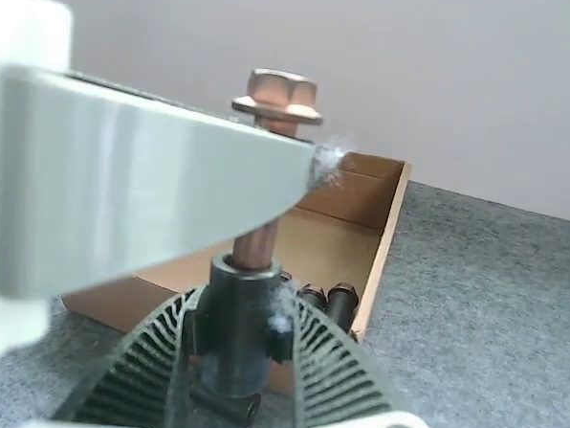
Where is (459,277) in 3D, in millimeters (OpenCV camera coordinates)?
(133, 48, 335)

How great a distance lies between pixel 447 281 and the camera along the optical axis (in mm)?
331

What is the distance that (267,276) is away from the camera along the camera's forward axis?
0.362ft

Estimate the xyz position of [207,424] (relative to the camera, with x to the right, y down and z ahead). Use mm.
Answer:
(-40, 109, 226)

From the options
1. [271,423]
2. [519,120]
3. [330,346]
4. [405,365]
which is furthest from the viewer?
[519,120]

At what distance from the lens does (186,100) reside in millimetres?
516

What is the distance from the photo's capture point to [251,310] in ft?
0.365

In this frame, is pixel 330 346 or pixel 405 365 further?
pixel 405 365

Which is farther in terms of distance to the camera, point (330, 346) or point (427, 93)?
point (427, 93)

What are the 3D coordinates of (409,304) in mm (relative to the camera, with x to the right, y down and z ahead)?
(87, 64, 307)

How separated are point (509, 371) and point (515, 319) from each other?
0.049 m

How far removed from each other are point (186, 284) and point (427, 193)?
0.852ft

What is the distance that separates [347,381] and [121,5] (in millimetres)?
516

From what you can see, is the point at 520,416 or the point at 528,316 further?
the point at 528,316

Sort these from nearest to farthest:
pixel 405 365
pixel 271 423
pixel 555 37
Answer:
pixel 271 423 < pixel 405 365 < pixel 555 37

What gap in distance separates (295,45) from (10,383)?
362 millimetres

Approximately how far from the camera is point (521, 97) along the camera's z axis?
37.6cm

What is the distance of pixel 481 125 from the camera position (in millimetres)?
400

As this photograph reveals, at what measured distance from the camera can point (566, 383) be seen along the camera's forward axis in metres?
0.259

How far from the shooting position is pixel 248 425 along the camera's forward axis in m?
0.224

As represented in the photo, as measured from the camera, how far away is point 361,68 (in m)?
0.417

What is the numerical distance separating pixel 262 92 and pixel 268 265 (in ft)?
0.154

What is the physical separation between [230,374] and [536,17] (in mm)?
369
